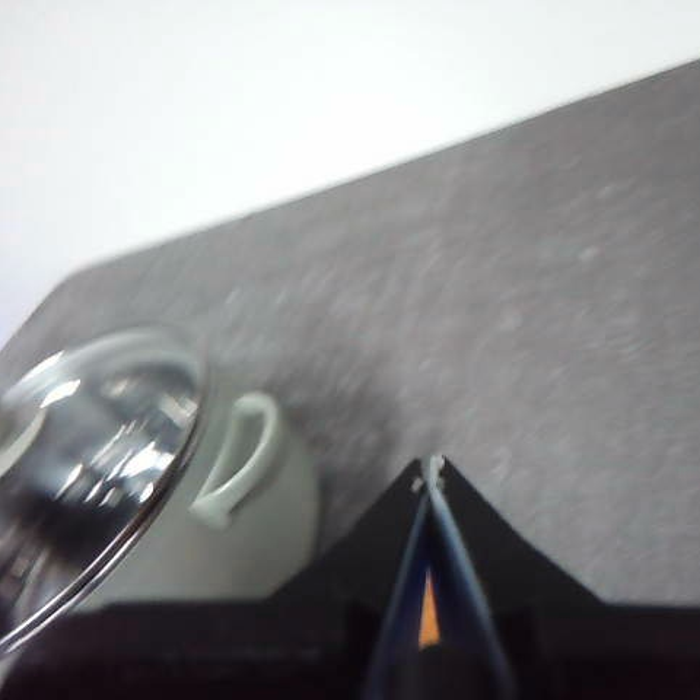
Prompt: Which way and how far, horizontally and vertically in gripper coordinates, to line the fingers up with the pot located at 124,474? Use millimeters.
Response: 211 mm to the left and 175 mm down

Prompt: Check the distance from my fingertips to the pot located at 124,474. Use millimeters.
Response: 392 mm

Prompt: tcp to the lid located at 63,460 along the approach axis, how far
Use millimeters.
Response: 272 mm

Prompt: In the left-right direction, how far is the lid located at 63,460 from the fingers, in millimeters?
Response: 246 mm to the left

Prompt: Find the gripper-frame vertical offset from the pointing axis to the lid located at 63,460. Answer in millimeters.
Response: 159 mm down

